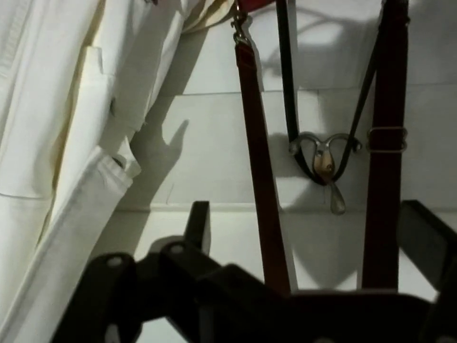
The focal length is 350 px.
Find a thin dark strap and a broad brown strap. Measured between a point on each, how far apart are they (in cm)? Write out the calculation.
Thin dark strap: pixel (285, 72), depth ≈ 33.9 cm
Broad brown strap: pixel (385, 190), depth ≈ 28.7 cm
Offset in the image plane ≈ 13.5 cm
Depth offset = 33.9 − 28.7 = 5.2 cm
Straight-line distance = √(offset in the image plane² + depth offset²) = √(13.5² + 5.2²) = 14.5 cm
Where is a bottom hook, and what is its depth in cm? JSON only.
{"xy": [324, 164], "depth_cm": 33.8}
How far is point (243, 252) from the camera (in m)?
0.335
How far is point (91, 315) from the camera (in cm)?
8.4
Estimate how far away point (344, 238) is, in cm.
32.8
